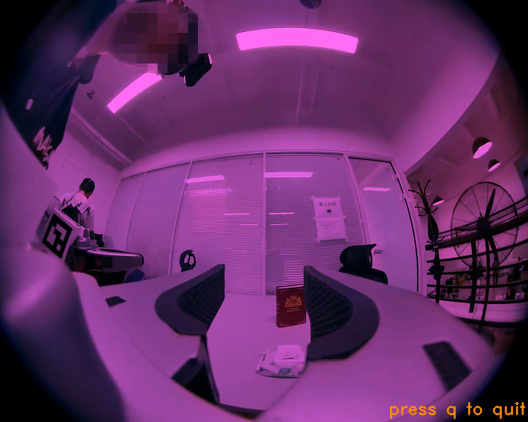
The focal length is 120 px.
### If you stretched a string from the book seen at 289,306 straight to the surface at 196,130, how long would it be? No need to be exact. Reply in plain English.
roughly 2.7 meters

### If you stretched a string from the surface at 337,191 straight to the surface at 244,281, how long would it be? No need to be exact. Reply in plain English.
Roughly 1.4 meters.

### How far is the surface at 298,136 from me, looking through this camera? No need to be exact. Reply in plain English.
1.6 meters.

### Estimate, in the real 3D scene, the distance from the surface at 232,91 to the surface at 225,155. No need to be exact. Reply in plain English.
About 1.3 meters, straight-line.

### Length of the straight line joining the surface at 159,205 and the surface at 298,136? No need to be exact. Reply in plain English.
Estimated: 2.2 meters.

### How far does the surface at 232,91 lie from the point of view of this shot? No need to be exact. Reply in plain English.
1.7 meters or so.

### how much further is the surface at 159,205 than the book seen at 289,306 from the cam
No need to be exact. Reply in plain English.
Roughly 0.9 meters farther from the camera.

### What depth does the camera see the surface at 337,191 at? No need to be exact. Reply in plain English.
Estimated at 1.3 meters.

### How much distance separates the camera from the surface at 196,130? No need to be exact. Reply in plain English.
It's about 1.9 meters away.

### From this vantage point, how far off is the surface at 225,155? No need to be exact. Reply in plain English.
Depth: 1.6 meters.

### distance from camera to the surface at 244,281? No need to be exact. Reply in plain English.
The depth is 1.1 meters.

